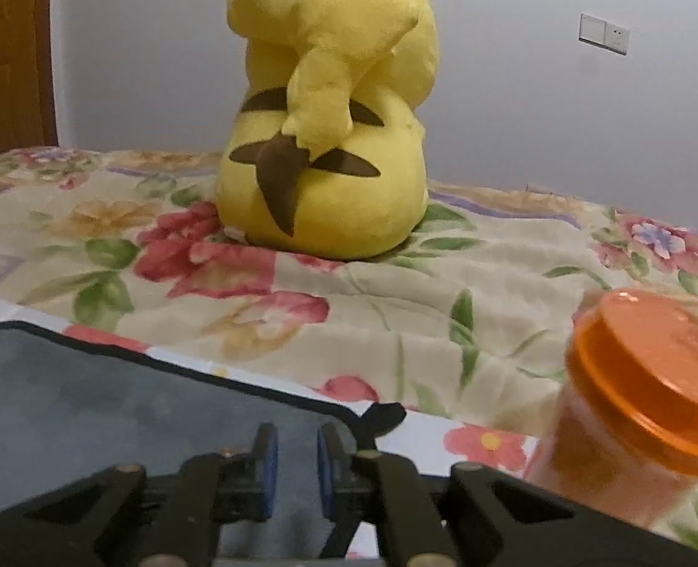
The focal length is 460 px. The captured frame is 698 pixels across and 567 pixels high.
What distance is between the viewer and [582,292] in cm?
48.2

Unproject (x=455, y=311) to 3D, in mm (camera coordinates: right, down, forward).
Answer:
(99, 25, 414)

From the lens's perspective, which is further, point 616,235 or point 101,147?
point 101,147

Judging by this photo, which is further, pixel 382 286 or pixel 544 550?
pixel 382 286

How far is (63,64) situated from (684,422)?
201.3 centimetres

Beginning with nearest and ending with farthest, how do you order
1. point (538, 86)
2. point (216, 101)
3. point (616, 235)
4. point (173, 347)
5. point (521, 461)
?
1. point (521, 461)
2. point (173, 347)
3. point (616, 235)
4. point (538, 86)
5. point (216, 101)

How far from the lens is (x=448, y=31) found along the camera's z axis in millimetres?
1217

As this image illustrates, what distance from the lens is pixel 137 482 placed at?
2.89 inches

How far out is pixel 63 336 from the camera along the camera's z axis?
0.923ft

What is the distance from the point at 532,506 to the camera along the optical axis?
2.80 inches

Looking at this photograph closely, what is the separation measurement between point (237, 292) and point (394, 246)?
18.8 cm

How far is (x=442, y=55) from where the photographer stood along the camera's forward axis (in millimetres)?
1260

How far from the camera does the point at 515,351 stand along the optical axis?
371 millimetres

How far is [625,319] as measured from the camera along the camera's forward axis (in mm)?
134

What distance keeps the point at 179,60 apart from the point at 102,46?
348mm

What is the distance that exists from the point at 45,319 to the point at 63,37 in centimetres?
169.4

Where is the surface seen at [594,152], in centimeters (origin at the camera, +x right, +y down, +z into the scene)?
(80.6, -44.0, 129.7)

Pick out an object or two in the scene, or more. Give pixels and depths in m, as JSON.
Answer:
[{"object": "orange-lidded jar", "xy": [656, 409], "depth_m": 0.110}]
